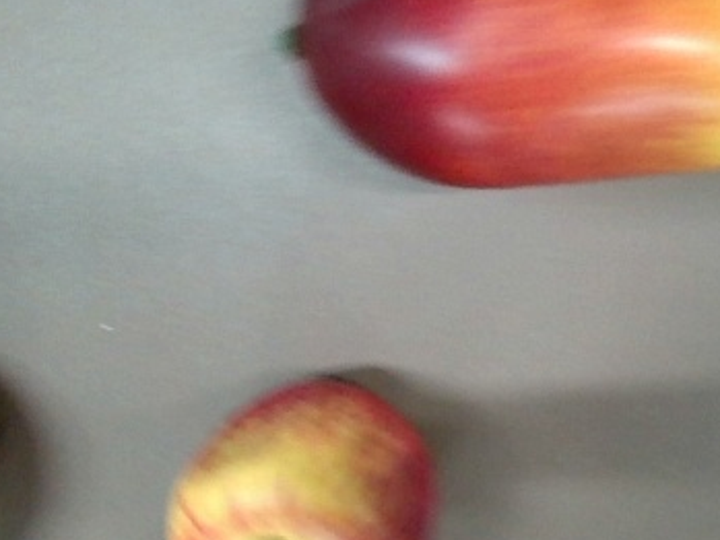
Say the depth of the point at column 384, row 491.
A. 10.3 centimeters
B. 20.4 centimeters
B

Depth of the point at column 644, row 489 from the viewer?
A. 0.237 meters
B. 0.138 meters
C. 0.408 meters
A

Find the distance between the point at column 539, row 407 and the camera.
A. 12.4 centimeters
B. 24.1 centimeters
B

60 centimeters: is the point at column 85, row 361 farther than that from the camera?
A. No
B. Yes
A

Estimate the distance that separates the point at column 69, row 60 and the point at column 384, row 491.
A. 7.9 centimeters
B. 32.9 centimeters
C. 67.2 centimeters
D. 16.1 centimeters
D

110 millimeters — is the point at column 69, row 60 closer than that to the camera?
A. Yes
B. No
B

